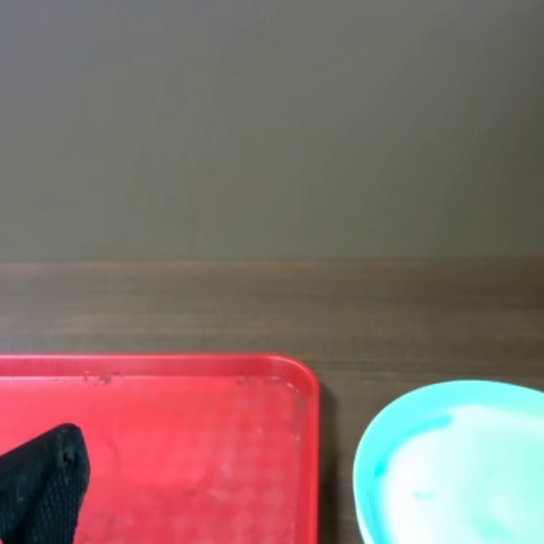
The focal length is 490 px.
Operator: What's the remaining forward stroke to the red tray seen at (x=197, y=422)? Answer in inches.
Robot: Approx. 8.4 in
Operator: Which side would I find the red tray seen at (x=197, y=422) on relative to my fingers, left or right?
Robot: Left
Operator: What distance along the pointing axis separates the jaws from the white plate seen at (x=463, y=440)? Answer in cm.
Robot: Approx. 17.9 cm
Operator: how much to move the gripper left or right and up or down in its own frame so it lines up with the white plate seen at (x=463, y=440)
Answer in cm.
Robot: Right 9.3 cm, then down 16.8 cm
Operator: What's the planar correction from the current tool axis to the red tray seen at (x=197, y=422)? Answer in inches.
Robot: Left 3.7 in, then down 7.2 in
